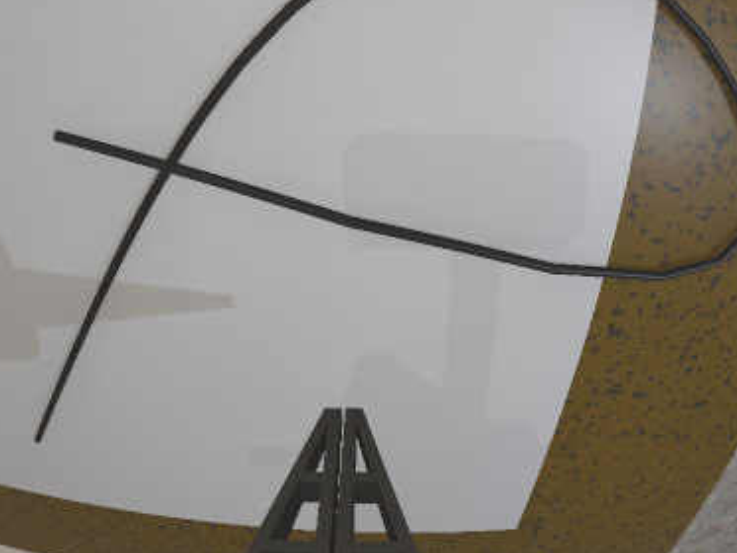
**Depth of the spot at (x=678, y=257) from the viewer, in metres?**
approx. 0.174 metres

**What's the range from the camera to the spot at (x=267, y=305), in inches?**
approx. 7.3 inches

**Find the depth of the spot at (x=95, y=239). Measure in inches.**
approx. 6.8 inches

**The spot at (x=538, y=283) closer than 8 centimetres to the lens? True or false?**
false

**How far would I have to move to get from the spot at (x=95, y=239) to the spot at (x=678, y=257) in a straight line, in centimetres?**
approx. 21.9 centimetres

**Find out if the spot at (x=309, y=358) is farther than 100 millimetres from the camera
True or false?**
true

